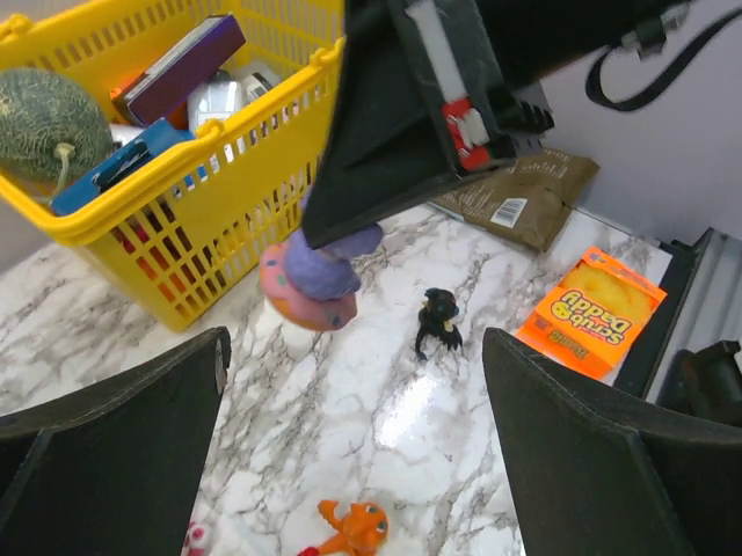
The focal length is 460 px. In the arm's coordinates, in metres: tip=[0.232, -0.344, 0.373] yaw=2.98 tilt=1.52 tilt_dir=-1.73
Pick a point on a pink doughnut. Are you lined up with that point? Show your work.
Pink doughnut: pixel (282, 289)
Going straight down, the gripper lands at: (362, 514)
Error right in the image ≈ -0.039 m
Error up in the image ≈ 0.060 m
Image right, in the arm's axes = (cos(yaw), sin(yaw)) = (cos(2.98), sin(2.98)) = (-0.987, 0.161)
Image up, in the arm's axes = (-sin(yaw), cos(yaw)) = (-0.161, -0.987)
Move = error right × image right + error up × image up = -0.039 × (-0.987, 0.161) + 0.060 × (-0.161, -0.987) = (0.029, -0.065) m
Target = tip + move = (0.232, -0.344) + (0.029, -0.065) = (0.261, -0.409) m
Length of the move = √(0.029² + (-0.065)²) = 0.071 m
Lined up (within 0.02 m)? 0.071 ≥ 0.02, so no
